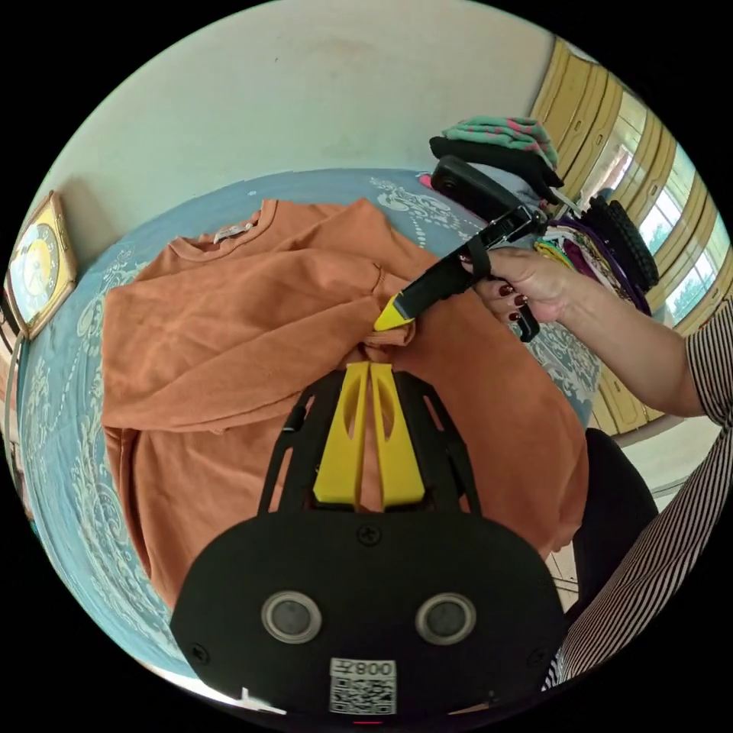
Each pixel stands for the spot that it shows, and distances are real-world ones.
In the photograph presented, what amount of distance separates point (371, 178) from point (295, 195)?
1.121 feet

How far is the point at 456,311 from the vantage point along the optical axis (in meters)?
0.313

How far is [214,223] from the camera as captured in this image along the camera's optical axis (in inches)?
14.22

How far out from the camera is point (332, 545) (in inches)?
1.73

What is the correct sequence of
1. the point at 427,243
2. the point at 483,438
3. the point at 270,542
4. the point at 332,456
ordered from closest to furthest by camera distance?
the point at 270,542 → the point at 332,456 → the point at 483,438 → the point at 427,243

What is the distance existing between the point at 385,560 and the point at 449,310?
32.8 centimetres

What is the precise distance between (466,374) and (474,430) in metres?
0.075

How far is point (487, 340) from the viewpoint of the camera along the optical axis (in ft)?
0.989

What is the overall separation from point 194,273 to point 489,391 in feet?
1.671

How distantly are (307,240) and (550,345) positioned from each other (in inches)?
21.29

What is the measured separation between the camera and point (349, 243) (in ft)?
1.122

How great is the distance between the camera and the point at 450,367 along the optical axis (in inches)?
10.70

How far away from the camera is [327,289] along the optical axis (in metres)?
0.265

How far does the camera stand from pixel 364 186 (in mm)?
548

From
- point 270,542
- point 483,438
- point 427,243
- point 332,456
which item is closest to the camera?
point 270,542

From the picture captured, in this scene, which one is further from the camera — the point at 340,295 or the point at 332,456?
the point at 340,295

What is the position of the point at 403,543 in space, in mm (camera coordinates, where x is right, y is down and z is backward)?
(9, 45, -44)

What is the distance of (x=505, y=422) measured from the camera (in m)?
0.252

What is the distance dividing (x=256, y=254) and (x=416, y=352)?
1.111 ft

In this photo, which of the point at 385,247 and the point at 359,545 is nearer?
the point at 359,545

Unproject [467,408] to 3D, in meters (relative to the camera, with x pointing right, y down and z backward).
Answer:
(0.126, 0.048, -0.252)

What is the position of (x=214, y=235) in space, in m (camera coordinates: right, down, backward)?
(-0.330, -0.290, -0.331)

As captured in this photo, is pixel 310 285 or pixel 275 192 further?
pixel 275 192
